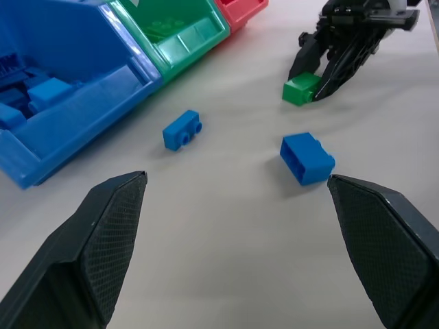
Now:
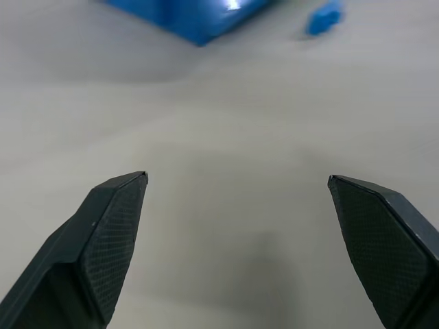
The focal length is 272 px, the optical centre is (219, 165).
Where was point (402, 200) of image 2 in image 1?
on the gripper
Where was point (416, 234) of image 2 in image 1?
on the gripper
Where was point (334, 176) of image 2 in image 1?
on the gripper
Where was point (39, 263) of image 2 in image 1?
on the gripper
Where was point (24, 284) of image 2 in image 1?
on the gripper
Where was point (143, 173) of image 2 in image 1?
on the gripper
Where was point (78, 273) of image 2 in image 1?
on the gripper
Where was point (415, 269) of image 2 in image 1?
on the gripper
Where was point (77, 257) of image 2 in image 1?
on the gripper
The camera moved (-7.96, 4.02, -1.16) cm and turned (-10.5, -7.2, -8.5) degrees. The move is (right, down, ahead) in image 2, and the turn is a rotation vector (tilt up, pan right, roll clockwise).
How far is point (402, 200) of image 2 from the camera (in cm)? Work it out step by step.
In image 1: it moves with the camera, so can't triangulate
Estimated depth: about 7.2 cm
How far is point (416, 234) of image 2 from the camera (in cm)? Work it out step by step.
In image 1: it moves with the camera, so can't triangulate
Estimated depth: about 6.1 cm
